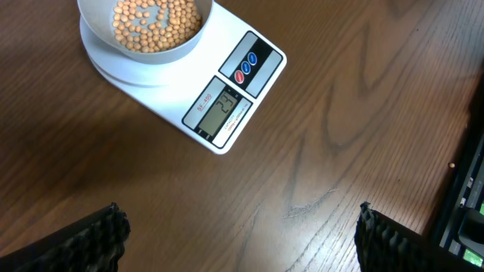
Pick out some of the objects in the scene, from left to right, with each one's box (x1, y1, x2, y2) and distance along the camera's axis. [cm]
- gray bowl: [77, 0, 214, 64]; 22.9 cm
- white digital kitchen scale: [80, 3, 287, 154]; 27.9 cm

